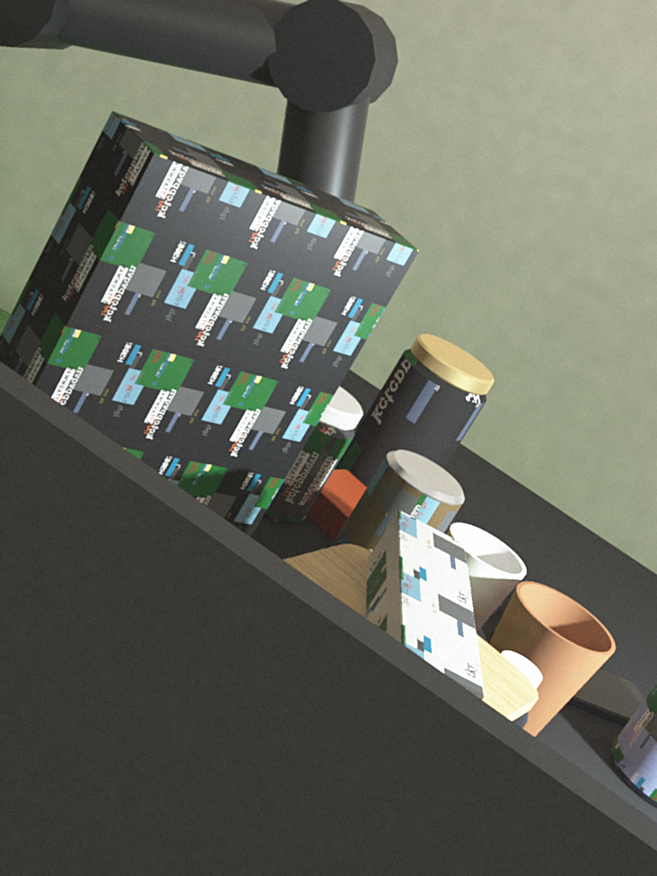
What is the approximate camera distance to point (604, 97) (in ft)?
11.546

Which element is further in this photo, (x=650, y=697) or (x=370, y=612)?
(x=650, y=697)

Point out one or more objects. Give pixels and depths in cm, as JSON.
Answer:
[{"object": "jar", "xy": [420, 407], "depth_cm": 128.4}]

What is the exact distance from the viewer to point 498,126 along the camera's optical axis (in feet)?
11.720

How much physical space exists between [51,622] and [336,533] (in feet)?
2.130

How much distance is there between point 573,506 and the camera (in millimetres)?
3812

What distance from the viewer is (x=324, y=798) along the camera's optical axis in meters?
0.560

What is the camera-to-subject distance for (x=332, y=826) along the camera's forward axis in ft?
1.839

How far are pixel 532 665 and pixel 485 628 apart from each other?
0.274m

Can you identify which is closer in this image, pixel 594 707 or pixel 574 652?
pixel 574 652

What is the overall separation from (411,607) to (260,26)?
0.426 m

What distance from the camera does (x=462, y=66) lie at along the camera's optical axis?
11.632 ft

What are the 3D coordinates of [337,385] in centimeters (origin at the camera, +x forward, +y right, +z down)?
(96.0, 0.6, -3.4)

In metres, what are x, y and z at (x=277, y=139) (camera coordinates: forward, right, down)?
(3.657, -0.124, -0.731)

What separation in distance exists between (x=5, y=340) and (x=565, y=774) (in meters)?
0.464

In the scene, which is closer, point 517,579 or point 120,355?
point 120,355

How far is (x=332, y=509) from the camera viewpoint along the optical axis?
122.7cm

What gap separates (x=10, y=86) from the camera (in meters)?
3.715
